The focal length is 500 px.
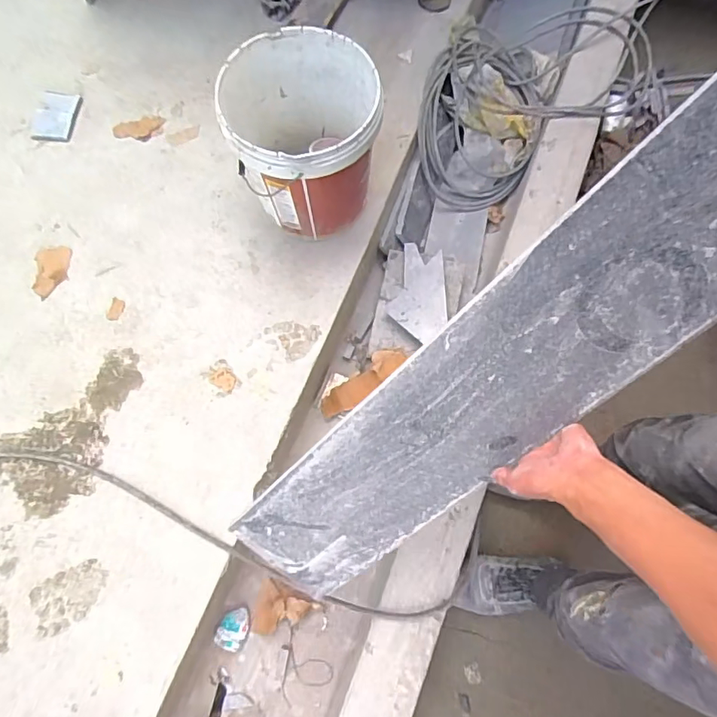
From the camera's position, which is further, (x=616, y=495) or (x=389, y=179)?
(x=389, y=179)

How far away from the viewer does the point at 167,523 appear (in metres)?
1.020

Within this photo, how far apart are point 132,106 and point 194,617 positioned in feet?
4.220

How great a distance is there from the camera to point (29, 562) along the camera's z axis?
40.22 inches

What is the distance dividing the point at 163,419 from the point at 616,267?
3.062 ft

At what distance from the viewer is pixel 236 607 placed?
3.705 feet

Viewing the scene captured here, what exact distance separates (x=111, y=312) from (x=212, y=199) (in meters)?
0.375

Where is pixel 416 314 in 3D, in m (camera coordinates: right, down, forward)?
(0.145, -0.109, 1.237)

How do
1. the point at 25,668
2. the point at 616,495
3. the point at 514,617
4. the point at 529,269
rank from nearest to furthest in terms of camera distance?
the point at 616,495 < the point at 529,269 < the point at 25,668 < the point at 514,617

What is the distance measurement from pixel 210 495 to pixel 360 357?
1.659ft

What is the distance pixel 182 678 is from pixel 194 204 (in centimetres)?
111.0

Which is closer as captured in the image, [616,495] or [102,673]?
[616,495]

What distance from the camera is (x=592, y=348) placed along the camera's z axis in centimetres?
54.9

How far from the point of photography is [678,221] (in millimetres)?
480

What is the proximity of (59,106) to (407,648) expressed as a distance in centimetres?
157.5

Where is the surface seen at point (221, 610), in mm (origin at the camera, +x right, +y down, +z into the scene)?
(-313, 574, 1138)

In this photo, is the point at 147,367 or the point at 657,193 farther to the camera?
the point at 147,367

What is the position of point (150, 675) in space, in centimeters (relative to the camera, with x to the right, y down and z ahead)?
(-39.7, 60.5, 95.1)

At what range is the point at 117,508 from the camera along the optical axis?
104.0 cm

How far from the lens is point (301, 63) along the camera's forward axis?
41.62 inches

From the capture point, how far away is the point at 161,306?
1.176 m

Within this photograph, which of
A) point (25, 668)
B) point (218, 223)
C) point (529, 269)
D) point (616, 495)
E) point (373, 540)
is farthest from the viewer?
point (218, 223)

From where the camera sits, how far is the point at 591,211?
1.614 feet
